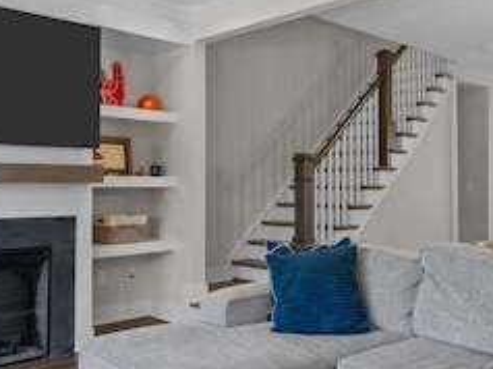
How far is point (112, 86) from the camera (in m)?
4.957
